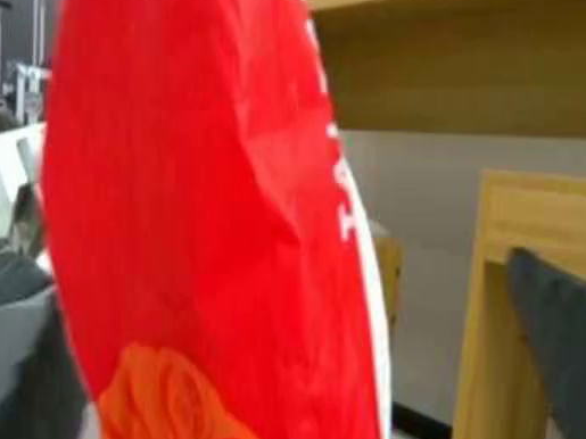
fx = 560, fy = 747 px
Which has the larger distance to the camera, the spot at column 547, row 121 or the spot at column 521, row 383?
the spot at column 547, row 121
In this photo, does the spot at column 413, row 228 lie less than 0.6 m from the point the shot was taken from?
no
What depth would a depth sensor at the camera report for the spot at column 415, row 96?
1.23 m
Estimate the camera's range to the spot at column 417, row 307.
1.37 m
how about the spot at column 439, row 152, is it farther than 3 m from the camera
no
How far is the spot at column 439, row 152 to the spot at column 521, row 383?
0.52 m
